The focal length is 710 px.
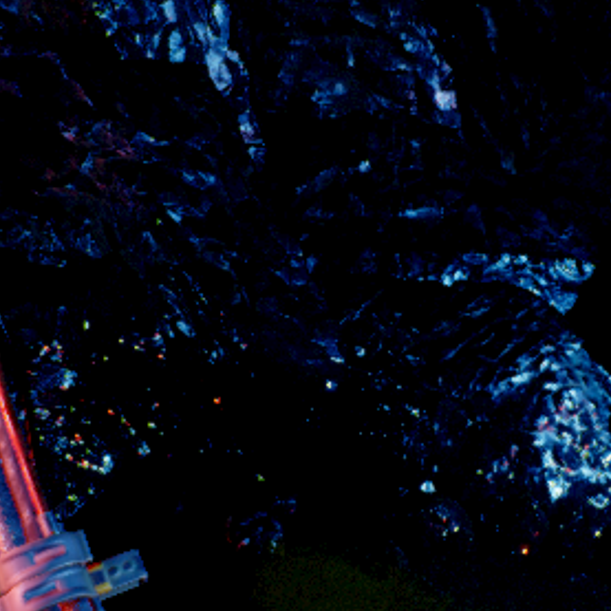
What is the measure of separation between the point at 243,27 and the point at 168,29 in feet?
1.57

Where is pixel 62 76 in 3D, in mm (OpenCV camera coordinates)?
(-948, -930, 3111)

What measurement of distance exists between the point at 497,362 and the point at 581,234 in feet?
3.97

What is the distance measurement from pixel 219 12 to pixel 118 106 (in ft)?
2.31

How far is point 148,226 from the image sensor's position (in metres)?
3.07

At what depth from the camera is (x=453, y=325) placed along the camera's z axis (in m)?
3.27

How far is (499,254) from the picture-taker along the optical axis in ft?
11.9

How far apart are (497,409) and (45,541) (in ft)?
5.98

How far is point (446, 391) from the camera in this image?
3088mm

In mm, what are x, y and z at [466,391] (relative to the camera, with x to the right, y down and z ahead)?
(735, 385, 3049)

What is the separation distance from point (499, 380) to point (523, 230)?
41.9 inches

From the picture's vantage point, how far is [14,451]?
230cm

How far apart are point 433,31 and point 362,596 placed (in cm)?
280

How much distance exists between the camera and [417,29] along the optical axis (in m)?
3.69

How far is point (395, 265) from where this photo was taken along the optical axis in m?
3.55

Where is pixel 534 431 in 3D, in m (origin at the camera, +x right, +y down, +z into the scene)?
(1.03, 0.56, 2.98)

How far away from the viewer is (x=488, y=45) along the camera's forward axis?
3.51 m

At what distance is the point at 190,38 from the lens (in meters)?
3.40
